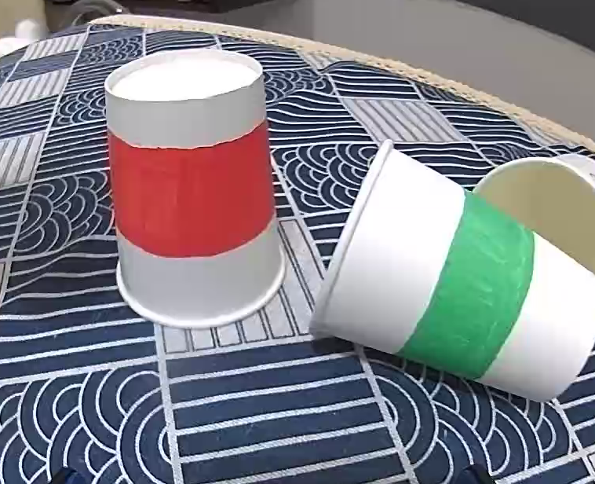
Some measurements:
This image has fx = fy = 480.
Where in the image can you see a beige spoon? not visible
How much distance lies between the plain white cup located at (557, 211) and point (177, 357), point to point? around 15.7 centimetres
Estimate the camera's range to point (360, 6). around 100.8 centimetres
